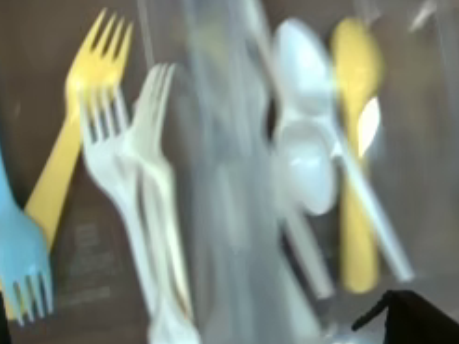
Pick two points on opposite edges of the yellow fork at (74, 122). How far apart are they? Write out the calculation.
True size ≈ 11.4 cm
Endpoints: (34, 220), (118, 17)
Size in the image = sqrt((118 - 34)^2 + (220 - 17)^2) = 220 px
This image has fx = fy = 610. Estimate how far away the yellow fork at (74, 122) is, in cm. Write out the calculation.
Depth = focal length * true size / size in the image = 610 * 11.4 / 220 = 31.6 cm
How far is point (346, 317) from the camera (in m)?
0.35
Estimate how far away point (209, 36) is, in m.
0.34
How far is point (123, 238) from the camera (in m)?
0.32
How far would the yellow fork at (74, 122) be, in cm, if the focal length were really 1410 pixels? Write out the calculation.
Depth = focal length * true size / size in the image = 1410 * 11.4 / 220 = 73.1 cm
